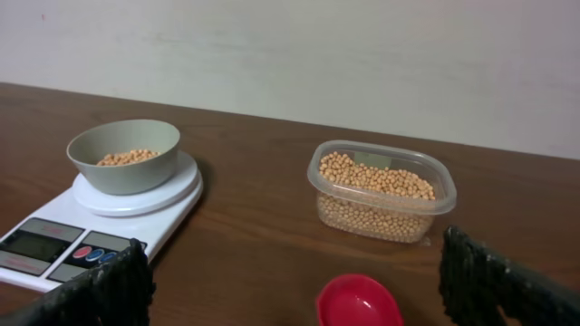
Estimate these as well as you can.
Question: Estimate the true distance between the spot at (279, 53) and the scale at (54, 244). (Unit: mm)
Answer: About 461mm

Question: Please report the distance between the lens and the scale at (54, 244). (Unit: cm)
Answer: About 29cm

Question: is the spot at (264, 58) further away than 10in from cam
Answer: Yes

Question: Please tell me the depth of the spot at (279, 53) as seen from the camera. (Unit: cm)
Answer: About 57cm

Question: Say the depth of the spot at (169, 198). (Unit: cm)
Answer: About 33cm

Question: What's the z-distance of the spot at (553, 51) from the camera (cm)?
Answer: About 48cm

